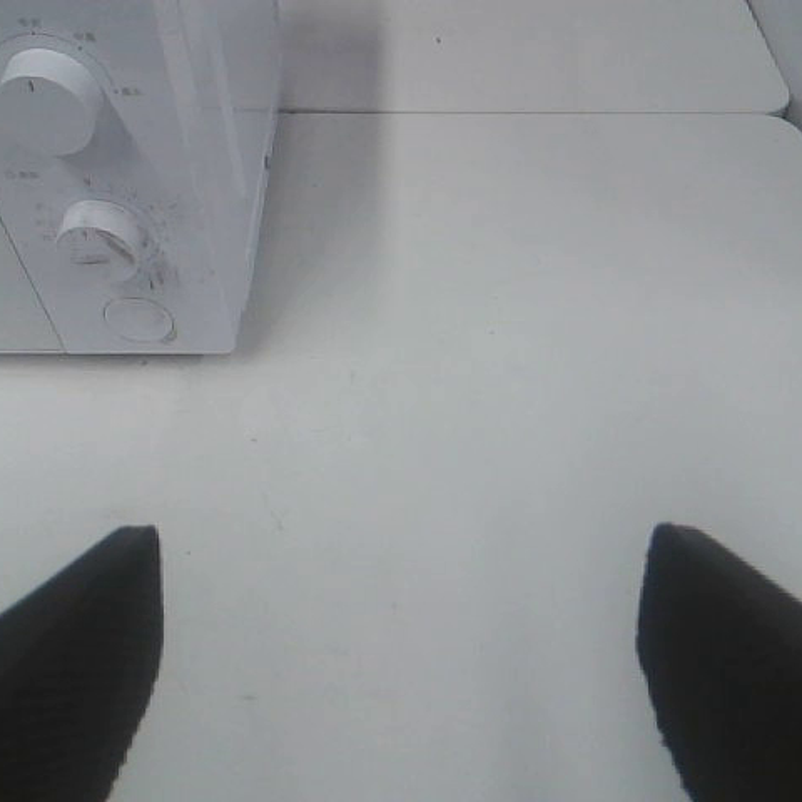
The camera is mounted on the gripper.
### In the picture, is moving to the knob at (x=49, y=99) from the centre a move away from or towards the left edge?
(1) away from (2) towards
2

### When a scanner sweeps this picture from top to bottom, does it reach the knob earlier than the small round button at (x=134, y=318)?
(1) no (2) yes
2

### If a spotlight crossed the photo starting at the left edge, would it light the knob before or after lighting the centre?
(1) before (2) after
1

### To back off from the small round button at (x=134, y=318), should the gripper head right or left in the camera's view?
(1) right (2) left
1

### Once the photo is flipped top to bottom, which side of the frame holds the microwave at (x=72, y=149), right or left?
(1) right (2) left
2

### To make the centring error on the small round button at (x=134, y=318) worse, should the camera be rotated left or right?
(1) right (2) left
1

